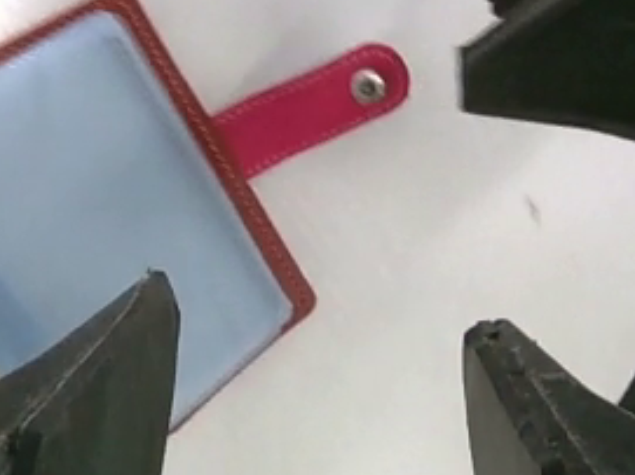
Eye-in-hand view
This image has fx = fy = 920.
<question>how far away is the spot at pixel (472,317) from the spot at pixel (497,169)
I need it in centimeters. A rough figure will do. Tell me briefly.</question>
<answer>Between the spot at pixel (497,169) and the spot at pixel (472,317), the distance is 5 cm.</answer>
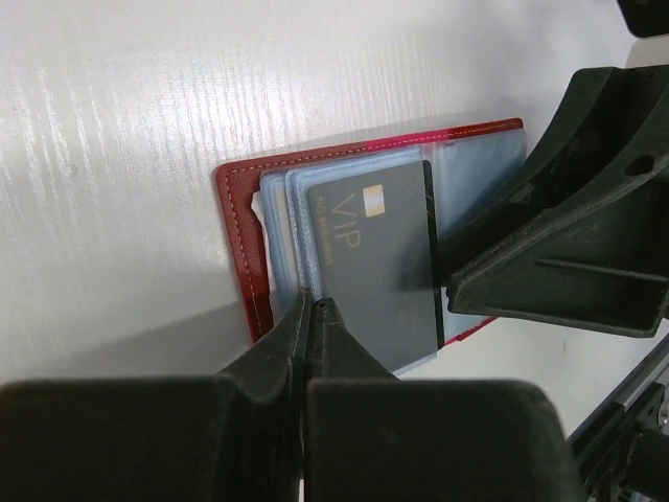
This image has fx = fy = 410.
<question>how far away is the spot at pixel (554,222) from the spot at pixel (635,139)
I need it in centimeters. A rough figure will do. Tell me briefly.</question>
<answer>Between the spot at pixel (635,139) and the spot at pixel (554,222), the distance is 4 cm.</answer>
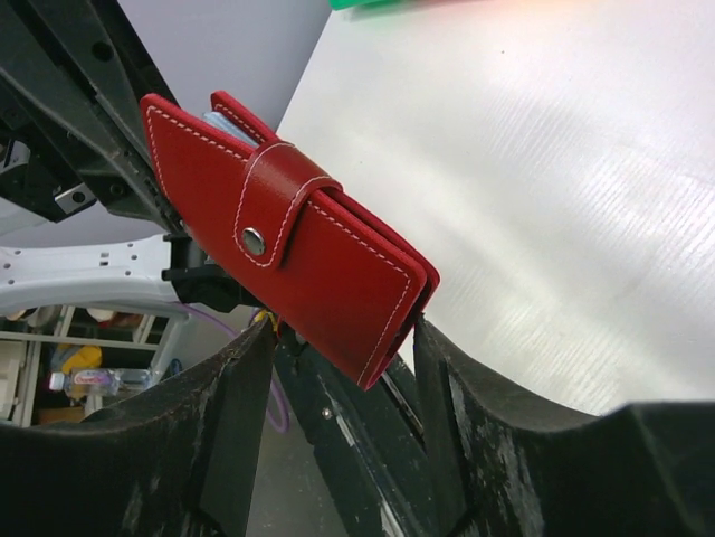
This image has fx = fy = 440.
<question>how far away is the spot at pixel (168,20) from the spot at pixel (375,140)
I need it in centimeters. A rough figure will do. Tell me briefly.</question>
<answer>Between the spot at pixel (375,140) and the spot at pixel (168,20), the distance is 36 cm.</answer>
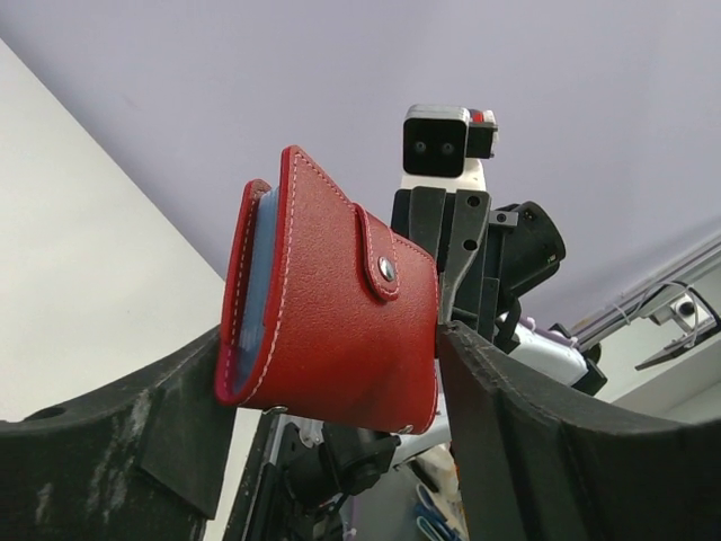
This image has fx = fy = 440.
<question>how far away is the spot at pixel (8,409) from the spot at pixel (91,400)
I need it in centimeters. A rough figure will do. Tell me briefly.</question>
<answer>Between the spot at pixel (91,400) and the spot at pixel (8,409), the distance is 33 cm.</answer>
